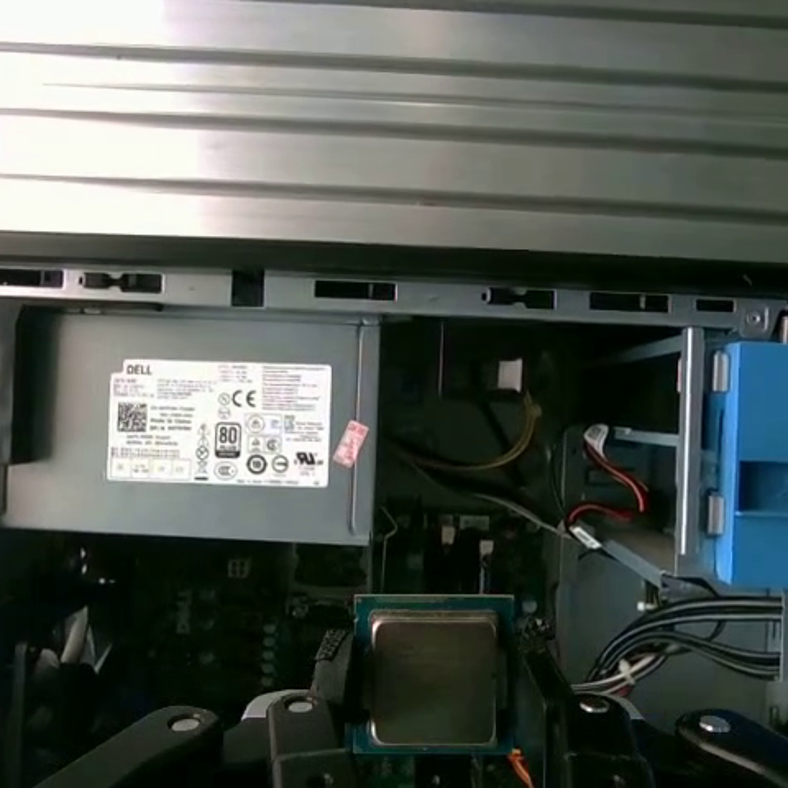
**What's the camera's distance to the grey power supply box?**
About 0.227 m from the camera.

**Find the true width of the grey power supply box.**
About 0.076 m across.

**Longest side of the grey power supply box — how long?**
Around 0.120 m long.

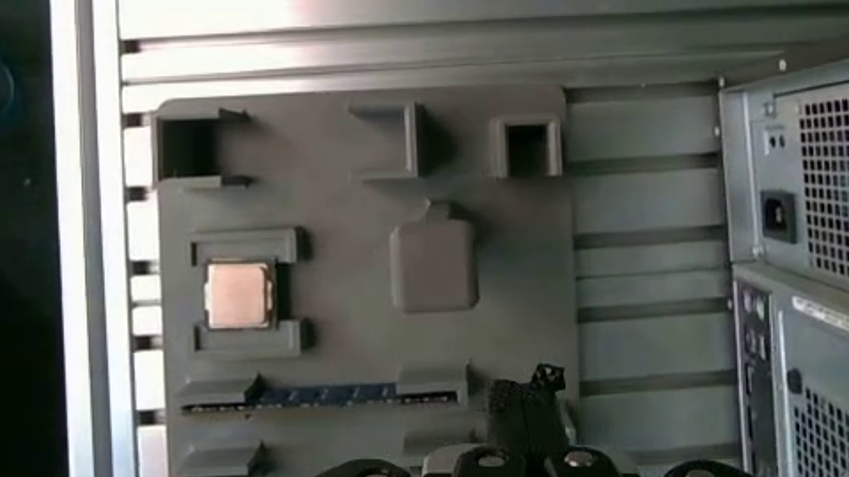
**What's the camera's distance to the small square cpu at pixel (238, 286)?**
About 0.357 m from the camera.

**Find the true width of the small square cpu at pixel (238, 286).**
About 0.033 m across.

